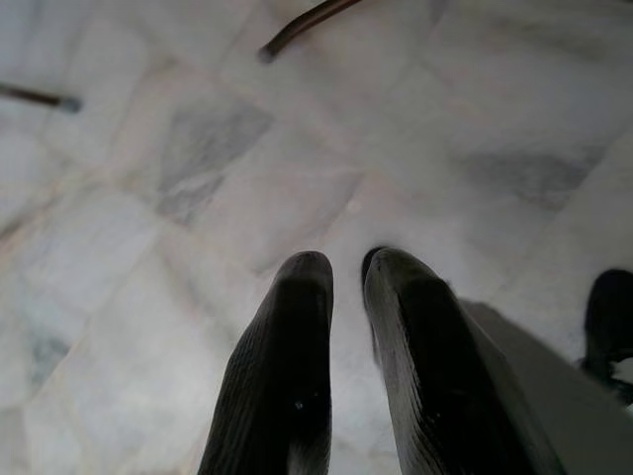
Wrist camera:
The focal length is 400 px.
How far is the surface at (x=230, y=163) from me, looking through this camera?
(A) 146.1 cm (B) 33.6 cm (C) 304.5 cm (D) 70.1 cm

D

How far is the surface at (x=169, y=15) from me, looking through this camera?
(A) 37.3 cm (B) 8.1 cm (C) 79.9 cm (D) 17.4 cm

C

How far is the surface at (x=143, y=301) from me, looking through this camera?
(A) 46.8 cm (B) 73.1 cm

B

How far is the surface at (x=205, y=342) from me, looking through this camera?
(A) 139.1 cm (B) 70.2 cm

B

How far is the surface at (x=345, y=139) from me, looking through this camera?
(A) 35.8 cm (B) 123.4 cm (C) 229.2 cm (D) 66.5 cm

D

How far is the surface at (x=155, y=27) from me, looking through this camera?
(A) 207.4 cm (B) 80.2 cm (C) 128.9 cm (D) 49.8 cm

B

